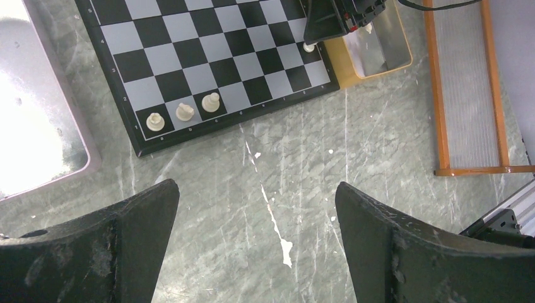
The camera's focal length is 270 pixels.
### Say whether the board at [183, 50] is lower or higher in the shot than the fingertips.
Higher.

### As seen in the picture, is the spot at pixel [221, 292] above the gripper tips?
No.

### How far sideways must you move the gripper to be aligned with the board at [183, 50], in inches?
Left by 3.6 in.

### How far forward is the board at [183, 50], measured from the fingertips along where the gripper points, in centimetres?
20.6 cm.

